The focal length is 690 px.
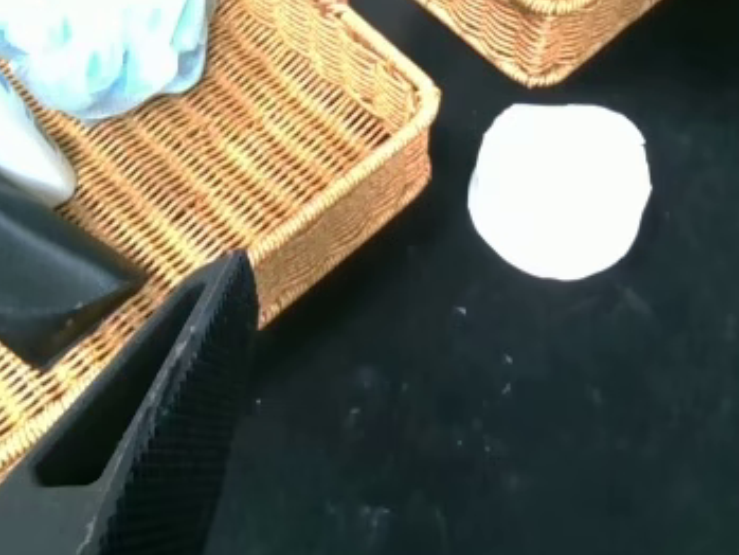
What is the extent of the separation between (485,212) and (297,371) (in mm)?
132

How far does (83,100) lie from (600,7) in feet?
0.961

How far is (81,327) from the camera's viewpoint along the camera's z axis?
1.085 feet

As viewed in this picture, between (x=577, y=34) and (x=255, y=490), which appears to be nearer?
(x=255, y=490)

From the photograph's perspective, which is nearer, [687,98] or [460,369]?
[460,369]

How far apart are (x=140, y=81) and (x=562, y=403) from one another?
268mm

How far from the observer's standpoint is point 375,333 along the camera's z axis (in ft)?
1.198

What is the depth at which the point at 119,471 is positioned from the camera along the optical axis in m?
0.079

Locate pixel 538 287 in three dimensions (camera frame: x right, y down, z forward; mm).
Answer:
(95, 5, 372)

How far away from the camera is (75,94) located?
1.135ft

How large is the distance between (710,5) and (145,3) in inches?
14.74

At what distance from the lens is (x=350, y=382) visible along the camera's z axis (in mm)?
355

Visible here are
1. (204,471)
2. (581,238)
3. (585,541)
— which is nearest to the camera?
(204,471)

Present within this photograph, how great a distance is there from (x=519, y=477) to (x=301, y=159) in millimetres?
210

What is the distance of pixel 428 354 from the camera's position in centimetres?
35.9

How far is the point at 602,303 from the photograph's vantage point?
1.200ft

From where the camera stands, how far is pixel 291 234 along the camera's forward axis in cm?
31.5

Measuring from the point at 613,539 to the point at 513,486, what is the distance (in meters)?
0.053

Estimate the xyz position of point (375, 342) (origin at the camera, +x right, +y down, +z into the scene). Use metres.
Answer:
(0.005, 0.034, 0.363)

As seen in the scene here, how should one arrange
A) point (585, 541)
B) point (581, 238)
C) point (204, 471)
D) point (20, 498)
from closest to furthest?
point (20, 498) < point (204, 471) < point (585, 541) < point (581, 238)

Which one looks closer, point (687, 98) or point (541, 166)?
point (541, 166)

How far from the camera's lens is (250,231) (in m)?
0.375

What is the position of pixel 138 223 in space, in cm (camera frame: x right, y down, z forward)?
(-12.1, -2.9, 38.1)
